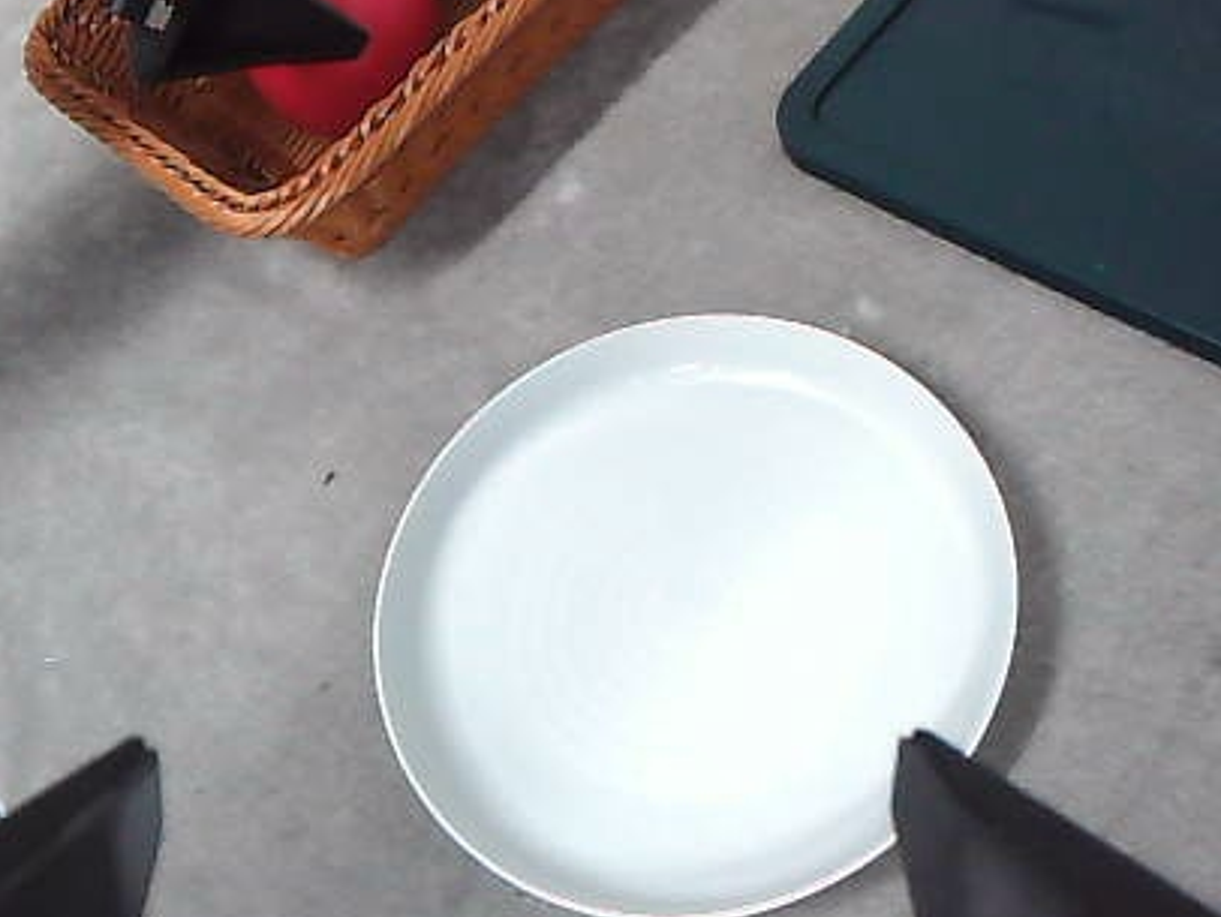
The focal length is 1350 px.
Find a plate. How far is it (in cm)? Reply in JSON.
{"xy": [699, 608], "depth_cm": 39.5}
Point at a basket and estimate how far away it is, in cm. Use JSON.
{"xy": [413, 55], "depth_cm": 49.1}
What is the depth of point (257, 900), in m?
0.400
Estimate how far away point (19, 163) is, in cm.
61.0
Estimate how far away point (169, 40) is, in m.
0.436
